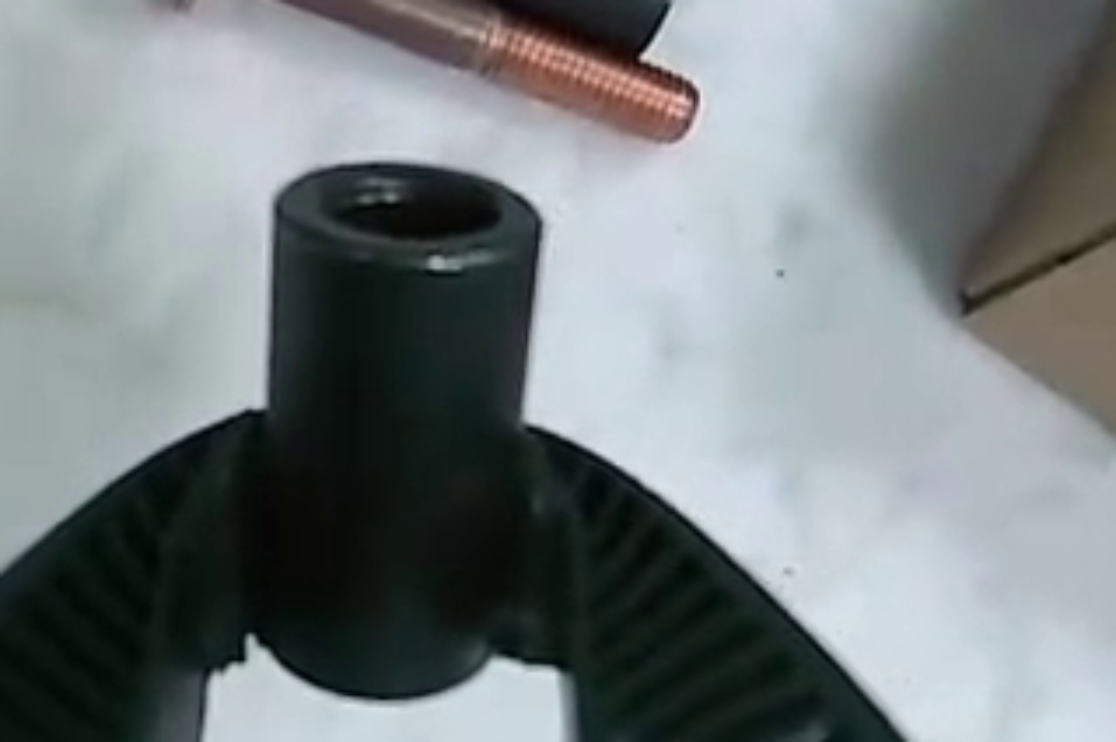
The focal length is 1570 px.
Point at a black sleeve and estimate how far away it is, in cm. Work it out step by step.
Position in the image: (404, 351)
Edge pixels: (381, 698), (411, 167)
Size in pixels = √((411 − 381)² + (698 − 167)²) = 532 px
Real size ≈ 4.2 cm
Depth = focal length × real size / size in pixels = 1570 × 4.2 / 532 = 12.4 cm
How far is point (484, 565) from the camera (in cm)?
12.2
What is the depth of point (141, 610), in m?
0.107
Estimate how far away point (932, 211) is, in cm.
20.9
